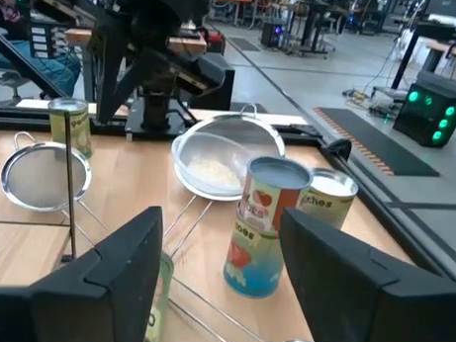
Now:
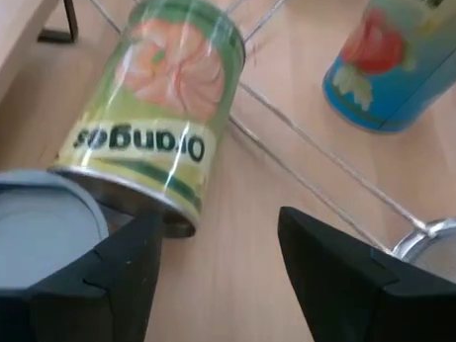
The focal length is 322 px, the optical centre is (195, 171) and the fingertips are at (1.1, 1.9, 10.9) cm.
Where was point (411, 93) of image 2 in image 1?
[261, 275]
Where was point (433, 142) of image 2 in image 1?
[286, 301]
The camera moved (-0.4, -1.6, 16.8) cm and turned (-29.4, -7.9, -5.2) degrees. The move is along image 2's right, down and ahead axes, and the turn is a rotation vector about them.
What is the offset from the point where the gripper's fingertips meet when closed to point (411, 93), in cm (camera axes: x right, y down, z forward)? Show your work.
In image 1: (261, 275)
Lens distortion: small
Without the rotation = (261, 275) rotated by (29.4, 7.9, 5.2) degrees = (304, 114)
Disparity in x = 304 - 411 = -107 px
Pixels from centre = 304 - 195 = 109 px
Depth = (focal length * move right - pixels from centre * move ahead) / disparity = (322 * (-0.4) - 109 * 16.8) / (-107) = (-128.8 - 1831.2) / (-107) = -1960 / (-107) = 18.3 cm
Right of the camera ~ 12.5 cm
Down from the camera ~ -4.5 cm
From the fingertips = (right, down, depth) - fingertips = (12.5, -4.5, 18.3) - (1.1, 1.9, 10.9) = (11.4, -6.4, 7.4) cm
Between the fingers? no
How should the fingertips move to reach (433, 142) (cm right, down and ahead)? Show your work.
In image 1: (286, 301)
Lens distortion: small
Without the rotation = (286, 301) rotated by (29.4, 7.9, 5.2) degrees = (324, 140)
Disparity in x = 324 - 433 = -109 px
Pixels from centre = 324 - 195 = 129 px
Depth = (focal length * move right - pixels from centre * move ahead) / disparity = (322 * (-0.4) - 129 * 16.8) / (-109) = (-128.8 - 2167.2) / (-109) = -2296 / (-109) = 21.1 cm
Right of the camera ~ 15.9 cm
Down from the camera ~ -1.9 cm
From the fingertips = (right, down, depth) - fingertips = (15.9, -1.9, 21.1) - (1.1, 1.9, 10.9) = (14.8, -3.8, 10.2) cm
Between the fingers? no
